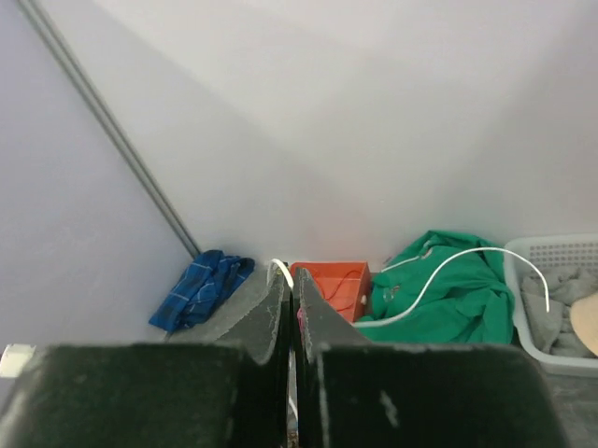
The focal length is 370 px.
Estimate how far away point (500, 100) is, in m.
0.580
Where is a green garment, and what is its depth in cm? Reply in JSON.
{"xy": [465, 305], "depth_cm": 62.4}
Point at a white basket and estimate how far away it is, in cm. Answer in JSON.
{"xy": [547, 252], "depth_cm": 69.4}
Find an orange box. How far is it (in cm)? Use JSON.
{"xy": [343, 282], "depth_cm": 90.8}
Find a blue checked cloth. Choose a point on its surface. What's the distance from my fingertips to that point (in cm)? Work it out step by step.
Where the fingertips would meet: pixel (292, 275), depth ≈ 14.9 cm
Blue checked cloth: pixel (215, 274), depth ≈ 100.7 cm
Forward = object depth - fingertip depth = 100.7 - 14.9 = 85.8 cm
Right of the fingertips ≈ -22.3 cm
Down from the fingertips ≈ 11.7 cm
Distance = √(forward² + right² + down²) = √(85.8² + (-22.3)² + 11.7²) = 89.4 cm
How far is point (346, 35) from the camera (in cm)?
59.6
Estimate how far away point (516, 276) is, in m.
0.657
